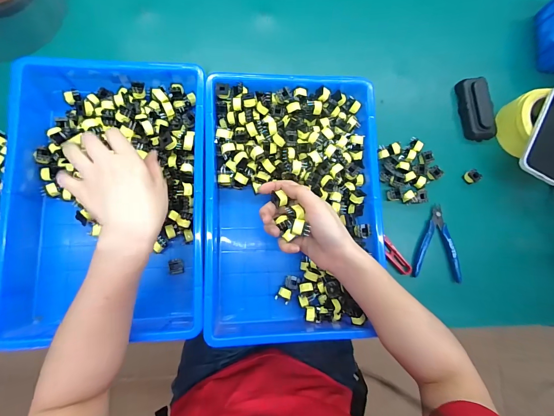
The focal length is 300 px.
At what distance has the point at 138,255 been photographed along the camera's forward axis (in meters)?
0.292

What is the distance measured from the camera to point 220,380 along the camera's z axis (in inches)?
19.30

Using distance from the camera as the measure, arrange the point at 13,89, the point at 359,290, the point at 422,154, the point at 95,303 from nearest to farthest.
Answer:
the point at 95,303
the point at 359,290
the point at 13,89
the point at 422,154

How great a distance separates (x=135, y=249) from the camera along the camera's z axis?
29.0cm

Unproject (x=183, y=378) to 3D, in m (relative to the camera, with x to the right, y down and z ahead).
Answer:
(-0.170, 0.309, 0.545)

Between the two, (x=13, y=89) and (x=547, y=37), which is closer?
(x=13, y=89)

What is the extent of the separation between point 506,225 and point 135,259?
61.2 centimetres

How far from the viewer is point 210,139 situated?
410mm

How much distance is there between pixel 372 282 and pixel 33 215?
45.2 cm

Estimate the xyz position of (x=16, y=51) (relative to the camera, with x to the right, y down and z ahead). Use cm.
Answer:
(-42.8, -25.6, 49.5)

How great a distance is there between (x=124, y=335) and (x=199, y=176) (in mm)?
206

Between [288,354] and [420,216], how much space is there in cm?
32.6

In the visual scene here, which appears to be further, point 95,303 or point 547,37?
point 547,37

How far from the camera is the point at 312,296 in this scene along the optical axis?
0.427m

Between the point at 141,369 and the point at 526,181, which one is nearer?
the point at 526,181

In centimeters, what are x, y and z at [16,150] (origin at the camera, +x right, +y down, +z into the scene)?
(-33.6, -7.4, 38.8)

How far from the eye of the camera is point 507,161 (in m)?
0.509

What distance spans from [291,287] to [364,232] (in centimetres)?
13.1

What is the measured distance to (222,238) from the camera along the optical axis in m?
0.449

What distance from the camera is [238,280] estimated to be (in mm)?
447

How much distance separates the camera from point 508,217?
0.539 m

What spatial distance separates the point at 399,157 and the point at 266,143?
225mm

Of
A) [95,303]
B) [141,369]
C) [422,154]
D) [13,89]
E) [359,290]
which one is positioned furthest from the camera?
[141,369]
